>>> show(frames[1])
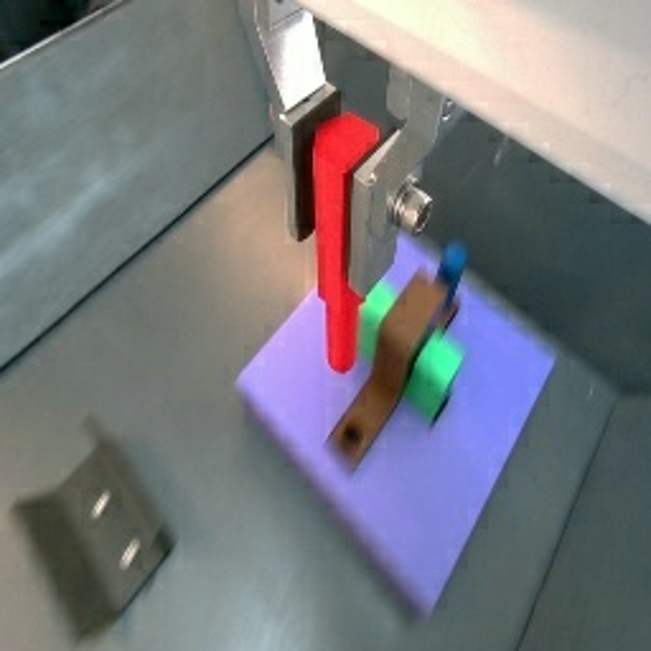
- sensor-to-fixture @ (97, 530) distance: 38 centimetres
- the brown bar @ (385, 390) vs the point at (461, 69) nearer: the point at (461, 69)
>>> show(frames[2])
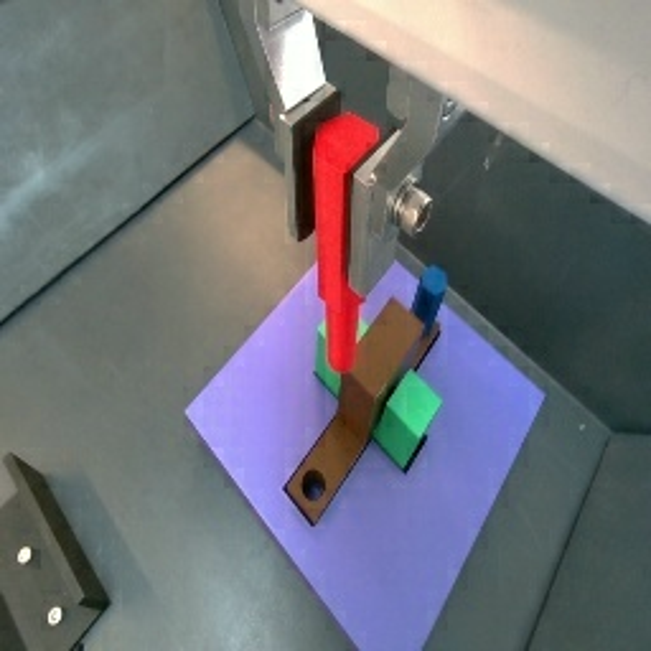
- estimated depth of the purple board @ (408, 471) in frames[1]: 36 centimetres
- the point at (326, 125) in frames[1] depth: 13 centimetres
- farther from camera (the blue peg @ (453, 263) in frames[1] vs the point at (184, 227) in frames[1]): the point at (184, 227) in frames[1]
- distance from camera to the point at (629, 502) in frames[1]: 36 centimetres
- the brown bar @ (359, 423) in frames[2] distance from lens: 31 centimetres
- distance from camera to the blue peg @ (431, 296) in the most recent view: 33 centimetres
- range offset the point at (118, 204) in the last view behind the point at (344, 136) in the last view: 36 centimetres
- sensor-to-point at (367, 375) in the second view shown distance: 27 centimetres
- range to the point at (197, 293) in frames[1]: 50 centimetres
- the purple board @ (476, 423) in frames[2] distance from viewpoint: 35 centimetres
